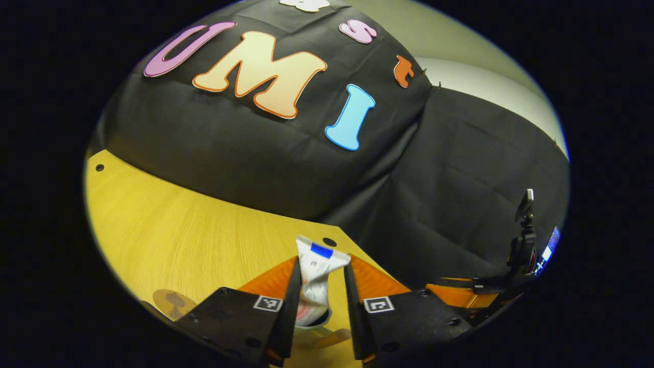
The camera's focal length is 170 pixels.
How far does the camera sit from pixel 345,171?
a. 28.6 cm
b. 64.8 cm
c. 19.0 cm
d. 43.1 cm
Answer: b.
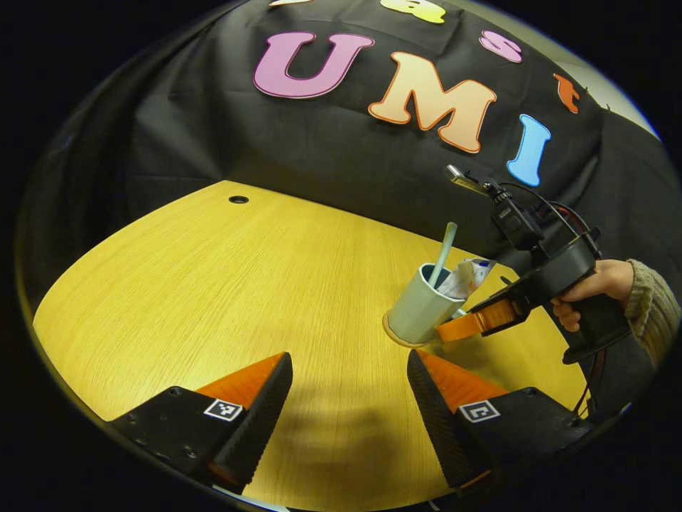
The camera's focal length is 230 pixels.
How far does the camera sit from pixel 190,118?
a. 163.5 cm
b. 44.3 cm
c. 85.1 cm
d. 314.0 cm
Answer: b.
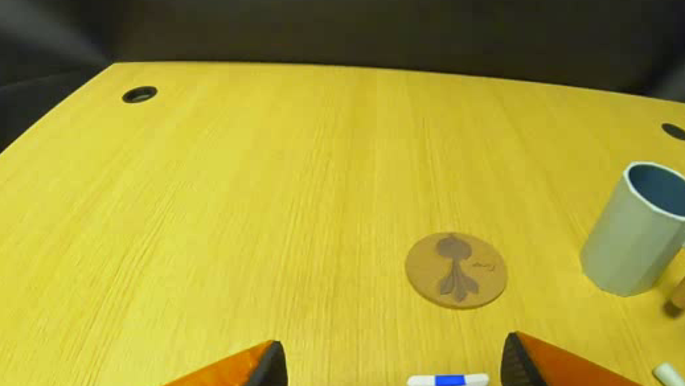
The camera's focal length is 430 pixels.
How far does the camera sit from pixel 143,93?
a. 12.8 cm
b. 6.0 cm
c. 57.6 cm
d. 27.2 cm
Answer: c.
